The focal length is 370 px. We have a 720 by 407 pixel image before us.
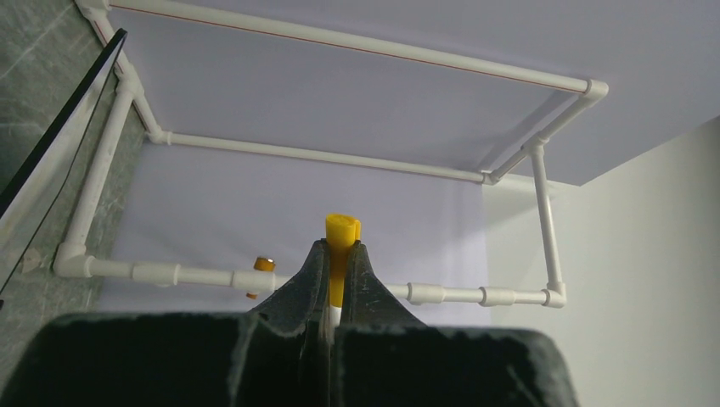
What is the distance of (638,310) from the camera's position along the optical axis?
1061mm

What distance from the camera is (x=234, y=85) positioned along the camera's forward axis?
0.72 m

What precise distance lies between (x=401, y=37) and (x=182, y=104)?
0.49 m

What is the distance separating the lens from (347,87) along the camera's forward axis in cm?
72.7

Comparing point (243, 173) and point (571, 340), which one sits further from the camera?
point (571, 340)

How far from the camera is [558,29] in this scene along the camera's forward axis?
0.58 metres

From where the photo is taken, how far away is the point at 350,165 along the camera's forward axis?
0.98 metres

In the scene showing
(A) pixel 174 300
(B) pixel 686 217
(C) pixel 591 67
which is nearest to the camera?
(C) pixel 591 67

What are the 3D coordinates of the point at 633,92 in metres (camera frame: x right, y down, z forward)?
(0.542, -0.223, 0.715)

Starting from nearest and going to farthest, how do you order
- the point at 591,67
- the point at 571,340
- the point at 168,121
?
the point at 591,67 < the point at 168,121 < the point at 571,340

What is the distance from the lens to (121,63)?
0.65 m

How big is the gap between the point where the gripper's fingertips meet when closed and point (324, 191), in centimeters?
79.7

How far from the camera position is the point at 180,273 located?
57.2cm

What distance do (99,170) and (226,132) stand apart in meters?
0.31

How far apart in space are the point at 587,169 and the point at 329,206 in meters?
0.72

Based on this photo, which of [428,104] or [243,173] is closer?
[428,104]

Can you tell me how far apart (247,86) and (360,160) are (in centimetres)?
35.1

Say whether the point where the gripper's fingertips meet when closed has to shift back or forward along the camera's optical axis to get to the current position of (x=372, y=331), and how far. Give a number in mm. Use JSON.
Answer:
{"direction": "back", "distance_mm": 114}

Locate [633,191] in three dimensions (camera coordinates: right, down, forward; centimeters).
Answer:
(91.3, -4.8, 120.5)

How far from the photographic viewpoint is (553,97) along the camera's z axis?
0.74 metres

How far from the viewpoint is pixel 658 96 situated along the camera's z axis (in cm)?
71.9

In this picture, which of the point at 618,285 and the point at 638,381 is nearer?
the point at 638,381

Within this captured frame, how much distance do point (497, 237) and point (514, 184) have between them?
18.5 cm

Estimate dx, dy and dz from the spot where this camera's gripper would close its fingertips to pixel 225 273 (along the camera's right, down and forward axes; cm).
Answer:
(-20.8, 9.1, 43.7)

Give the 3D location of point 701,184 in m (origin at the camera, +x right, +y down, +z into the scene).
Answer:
(1.219, -0.076, 1.289)

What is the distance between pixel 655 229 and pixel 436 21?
3.577 ft

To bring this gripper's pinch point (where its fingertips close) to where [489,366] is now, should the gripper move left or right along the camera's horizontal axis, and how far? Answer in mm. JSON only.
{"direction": "right", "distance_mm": 18}
